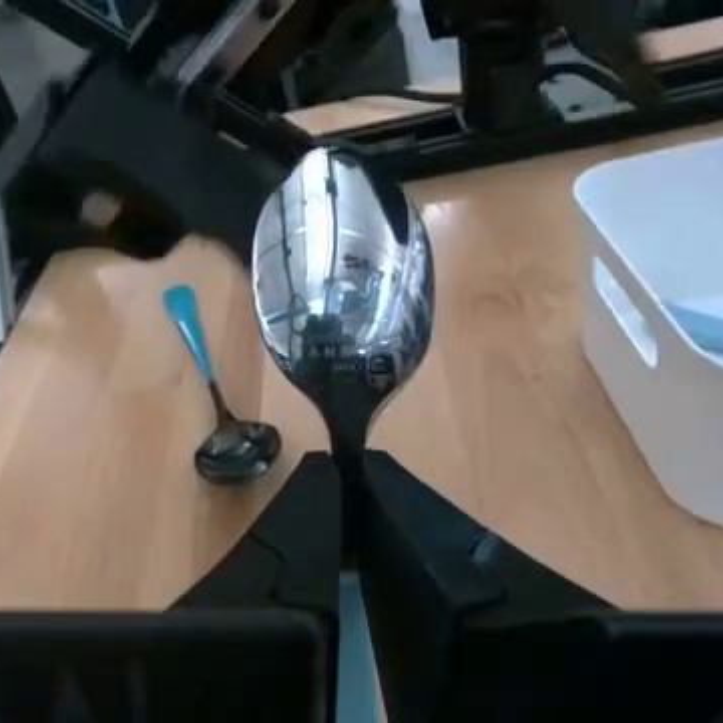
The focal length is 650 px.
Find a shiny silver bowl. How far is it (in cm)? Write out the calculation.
Location: (340, 258)
Opposite edges: (342, 151), (342, 442)
Span in pixels = 442 - 151 = 291 px
Physical span ≈ 4.8 cm
Depth = focal length × physical span / span in pixels = 650 × 4.8 / 291 = 10.7 cm
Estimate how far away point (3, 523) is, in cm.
31.3
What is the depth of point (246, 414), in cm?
32.8
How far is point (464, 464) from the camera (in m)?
0.273
